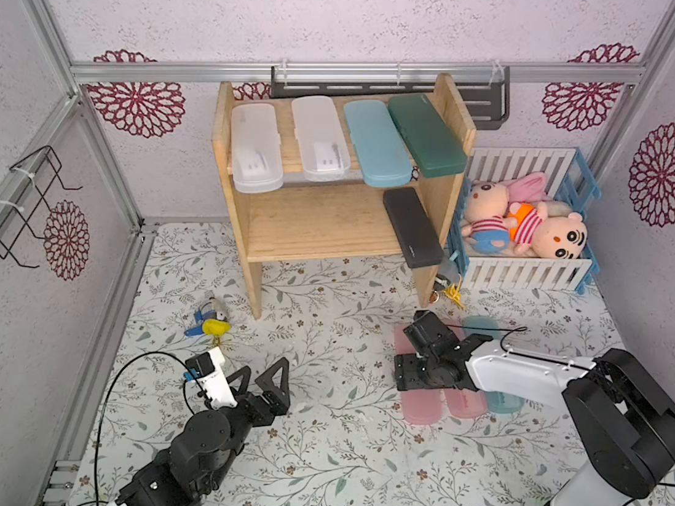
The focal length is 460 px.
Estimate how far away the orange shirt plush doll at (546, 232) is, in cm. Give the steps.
Opposite edges: (546, 206), (546, 259)
Real span ≈ 12.6 cm
Span in pixels = 259 - 206 = 53 px
Distance from the camera = focal length × real span / span in pixels = 460 × 12.6 / 53 = 109.4 cm
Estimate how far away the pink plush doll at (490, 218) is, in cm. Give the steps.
Opposite edges: (490, 182), (490, 253)
Real span ≈ 16.8 cm
Span in pixels = 253 - 182 = 71 px
Distance from the camera = focal length × real span / span in pixels = 460 × 16.8 / 71 = 108.8 cm
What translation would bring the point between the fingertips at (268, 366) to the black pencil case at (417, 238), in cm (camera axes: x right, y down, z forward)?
27.2, -22.0, 12.0
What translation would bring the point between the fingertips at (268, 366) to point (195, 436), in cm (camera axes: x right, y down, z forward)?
-6.4, 4.1, -20.3
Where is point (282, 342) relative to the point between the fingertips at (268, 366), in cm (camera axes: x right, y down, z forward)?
-0.3, 0.1, 23.7
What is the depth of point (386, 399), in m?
0.92
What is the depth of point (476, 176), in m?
1.16
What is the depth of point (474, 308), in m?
1.06
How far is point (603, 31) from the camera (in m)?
0.92
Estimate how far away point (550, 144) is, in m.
1.13
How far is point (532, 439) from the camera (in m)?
0.87
